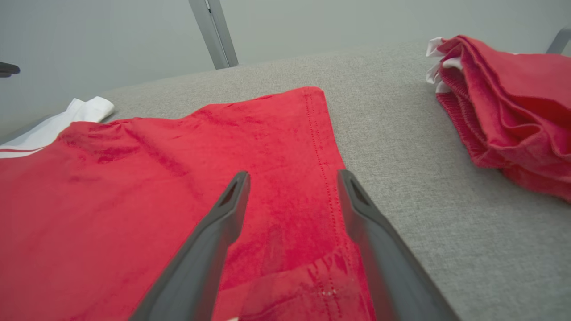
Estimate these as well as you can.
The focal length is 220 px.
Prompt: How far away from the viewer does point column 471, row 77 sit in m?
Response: Its depth is about 0.139 meters.

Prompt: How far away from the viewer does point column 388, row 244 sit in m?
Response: Its depth is about 0.066 meters.

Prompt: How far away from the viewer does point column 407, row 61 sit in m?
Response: Its depth is about 0.264 meters.

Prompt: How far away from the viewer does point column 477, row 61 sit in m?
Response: Its depth is about 0.135 meters.

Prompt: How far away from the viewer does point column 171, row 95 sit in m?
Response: Its depth is about 0.289 meters.

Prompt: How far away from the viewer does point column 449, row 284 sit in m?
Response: Its depth is about 0.105 meters.

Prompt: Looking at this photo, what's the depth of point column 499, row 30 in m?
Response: Point column 499, row 30 sits about 0.572 meters away.

